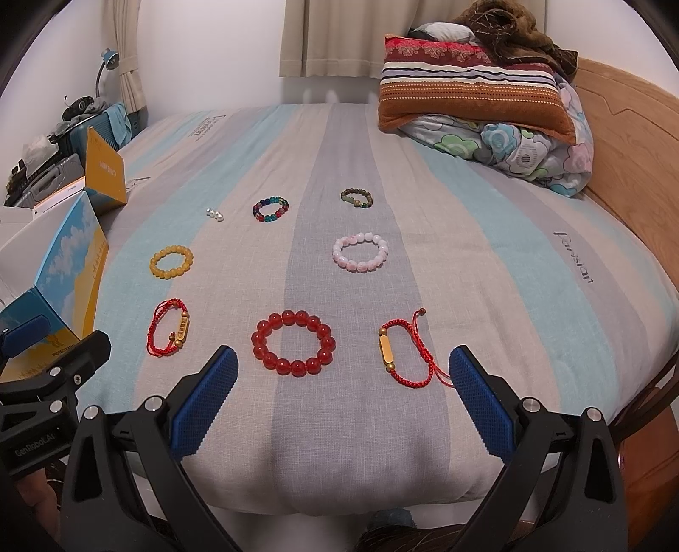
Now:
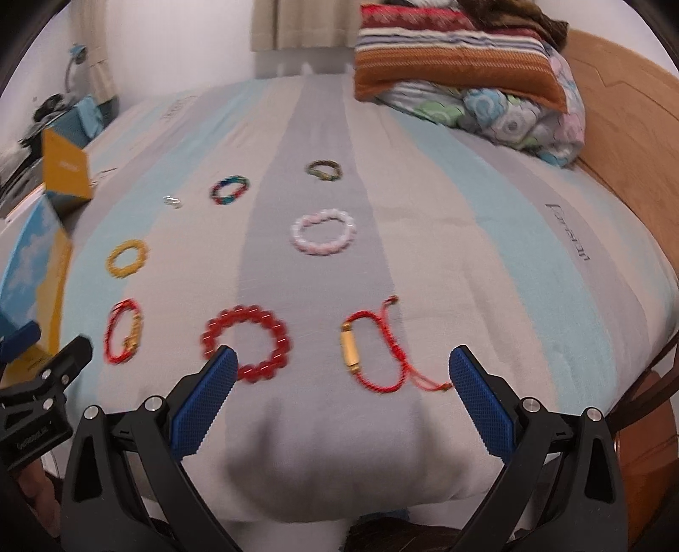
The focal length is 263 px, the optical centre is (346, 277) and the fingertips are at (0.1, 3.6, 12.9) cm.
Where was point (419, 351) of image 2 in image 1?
[443, 354]
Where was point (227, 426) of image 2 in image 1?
[274, 414]
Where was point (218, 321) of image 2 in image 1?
[268, 322]
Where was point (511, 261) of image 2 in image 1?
[521, 282]
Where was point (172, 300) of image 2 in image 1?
[220, 303]
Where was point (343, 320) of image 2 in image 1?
[380, 327]
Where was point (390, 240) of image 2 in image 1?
[417, 261]
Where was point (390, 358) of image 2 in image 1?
[419, 359]
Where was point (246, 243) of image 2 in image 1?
[290, 258]
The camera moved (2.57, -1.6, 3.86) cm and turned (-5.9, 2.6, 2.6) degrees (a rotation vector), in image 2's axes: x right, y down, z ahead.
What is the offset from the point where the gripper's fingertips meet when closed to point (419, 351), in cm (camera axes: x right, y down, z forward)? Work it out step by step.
Match in image 1: (443, 354)
Lens distortion: too large to triangulate
Depth ≈ 21.0 cm
Right of the camera ≈ 6.2 cm
Down from the camera ≈ 6.3 cm
From the fingertips = (right, down, depth) − fingertips = (6.2, 6.3, 21.0) − (0.1, 3.6, 12.9) = (6.1, 2.7, 8.1) cm
Between the fingers? no
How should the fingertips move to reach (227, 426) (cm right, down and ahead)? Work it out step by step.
Match in image 1: (274, 414)
Lens distortion: too large to triangulate
Depth ≈ 16.0 cm
Right of the camera ≈ -9.0 cm
Down from the camera ≈ 11.2 cm
From the fingertips = (right, down, depth) − fingertips = (-9.0, 11.2, 16.0) − (0.1, 3.6, 12.9) = (-9.1, 7.6, 3.1) cm
Between the fingers? no
